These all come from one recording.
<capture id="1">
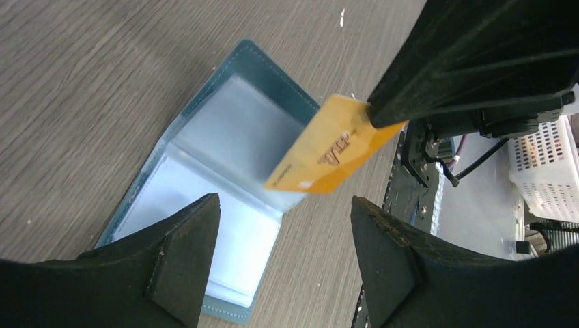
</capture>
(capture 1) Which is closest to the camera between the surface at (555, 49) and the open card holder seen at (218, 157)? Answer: The surface at (555, 49) sits closer.
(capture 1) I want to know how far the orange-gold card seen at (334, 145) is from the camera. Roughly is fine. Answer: That's 0.16 meters.
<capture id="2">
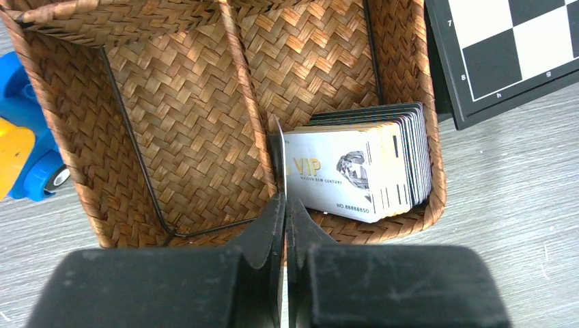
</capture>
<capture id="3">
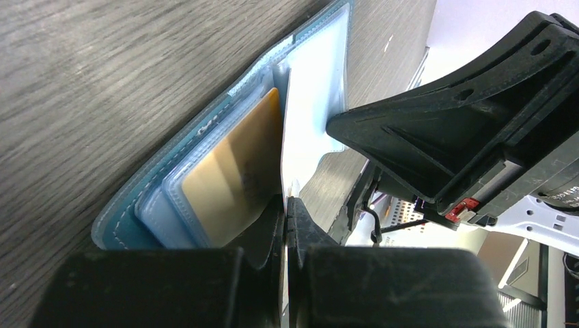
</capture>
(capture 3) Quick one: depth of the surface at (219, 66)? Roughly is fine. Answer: Close to 0.10 meters.
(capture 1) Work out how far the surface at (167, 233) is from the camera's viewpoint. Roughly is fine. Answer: Roughly 0.09 meters.
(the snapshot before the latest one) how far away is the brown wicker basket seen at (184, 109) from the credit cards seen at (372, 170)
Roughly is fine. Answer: About 0.15 meters, straight-line.
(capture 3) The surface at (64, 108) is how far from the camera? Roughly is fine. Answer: The camera is 0.06 meters from the surface at (64, 108).
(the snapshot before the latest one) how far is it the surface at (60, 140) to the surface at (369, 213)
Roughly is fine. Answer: roughly 0.17 meters
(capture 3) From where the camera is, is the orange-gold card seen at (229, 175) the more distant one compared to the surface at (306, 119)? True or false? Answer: False
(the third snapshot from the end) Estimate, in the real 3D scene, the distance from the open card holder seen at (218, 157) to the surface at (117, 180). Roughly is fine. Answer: About 0.06 meters.
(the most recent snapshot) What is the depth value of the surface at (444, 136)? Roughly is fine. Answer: 0.17 meters from the camera.
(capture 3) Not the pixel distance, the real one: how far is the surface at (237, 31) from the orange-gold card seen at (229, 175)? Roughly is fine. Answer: That's roughly 0.05 meters.
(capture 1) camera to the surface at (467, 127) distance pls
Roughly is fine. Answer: That's 0.37 meters.
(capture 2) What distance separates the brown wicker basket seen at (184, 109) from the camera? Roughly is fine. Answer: I'd estimate 0.22 meters.
